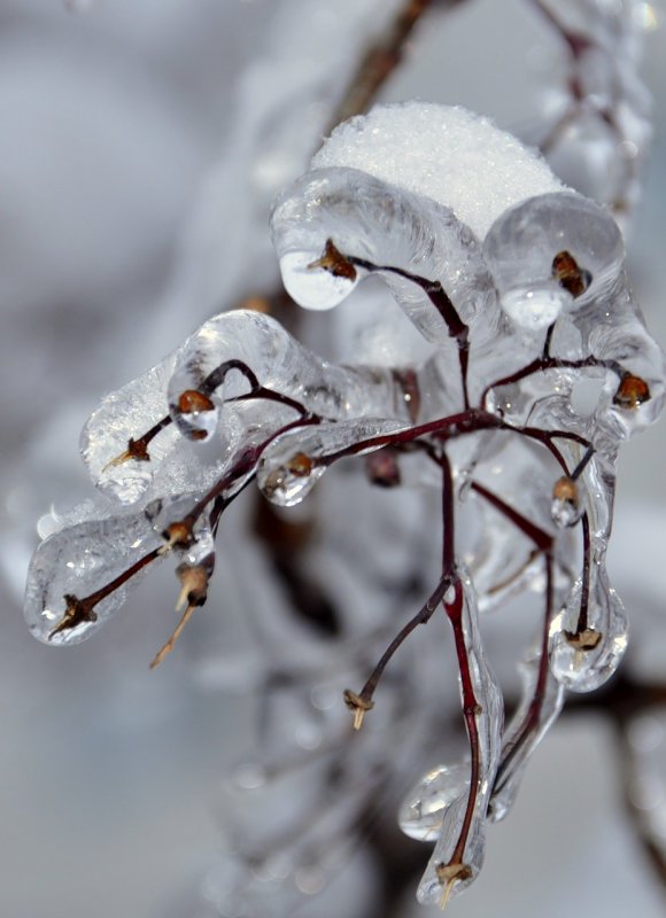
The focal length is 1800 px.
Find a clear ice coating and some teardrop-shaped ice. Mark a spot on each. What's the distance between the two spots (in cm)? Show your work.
Clear ice coating: pixel (314, 456), depth ≈ 14.8 cm
Teardrop-shaped ice: pixel (269, 372), depth ≈ 15.1 cm
Difference in the image plane ≈ 0.8 cm
Depth difference = 15.1 - 14.8 = 0.3 cm
Total distance = √(difference in the image plane² + depth difference²) = √(0.8² + 0.3²) = 0.9 cm
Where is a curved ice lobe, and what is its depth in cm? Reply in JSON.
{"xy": [458, 811], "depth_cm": 15.2}
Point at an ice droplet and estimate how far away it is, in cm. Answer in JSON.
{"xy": [84, 575], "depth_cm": 14.6}
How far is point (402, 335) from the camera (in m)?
0.17
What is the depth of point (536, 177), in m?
0.15
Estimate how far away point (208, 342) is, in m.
0.14
